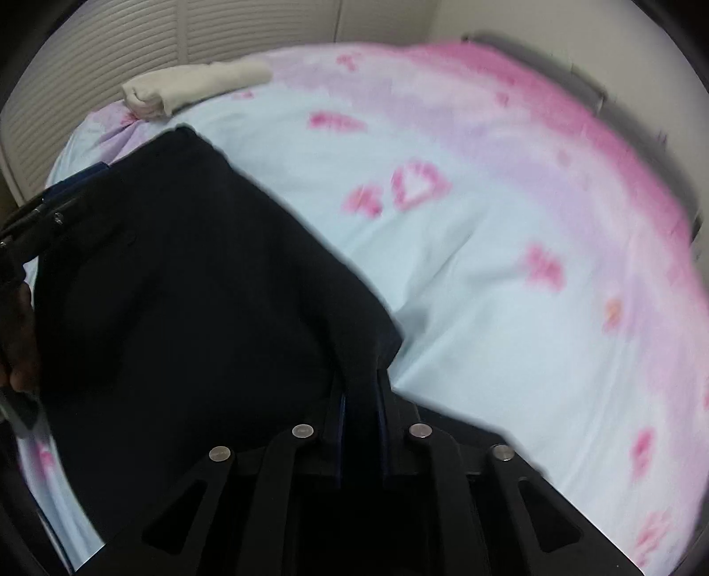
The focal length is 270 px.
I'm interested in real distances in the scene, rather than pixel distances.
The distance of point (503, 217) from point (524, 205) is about 0.048m.
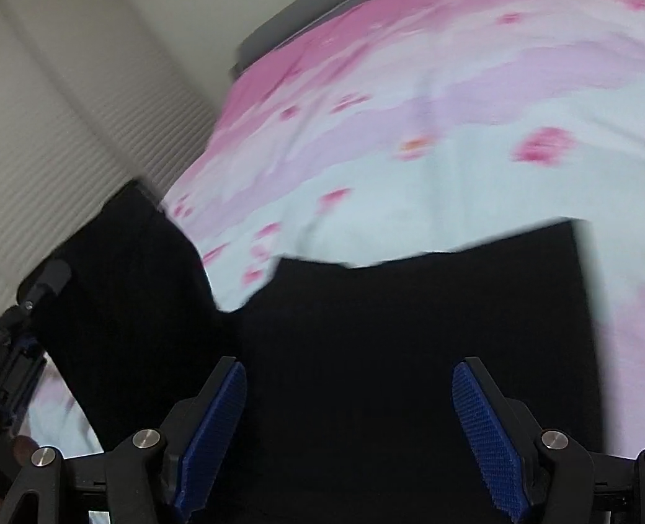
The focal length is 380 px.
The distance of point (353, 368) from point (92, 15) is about 2.654m.
